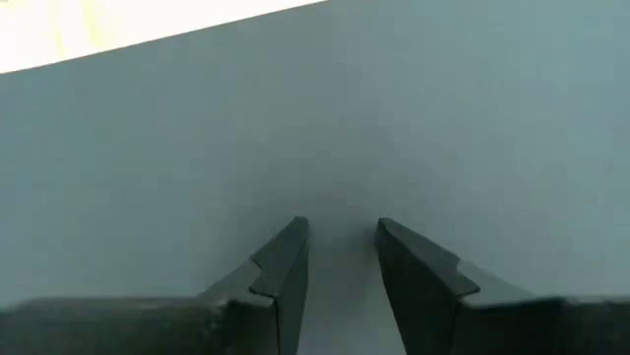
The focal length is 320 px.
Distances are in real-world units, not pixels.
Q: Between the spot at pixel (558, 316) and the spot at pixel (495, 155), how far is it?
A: around 7.6 centimetres
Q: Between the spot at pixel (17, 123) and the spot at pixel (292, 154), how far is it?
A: around 8.1 centimetres
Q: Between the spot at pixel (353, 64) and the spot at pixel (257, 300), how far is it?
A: around 7.7 centimetres
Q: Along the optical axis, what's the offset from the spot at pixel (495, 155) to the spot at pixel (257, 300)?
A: around -5.0 centimetres
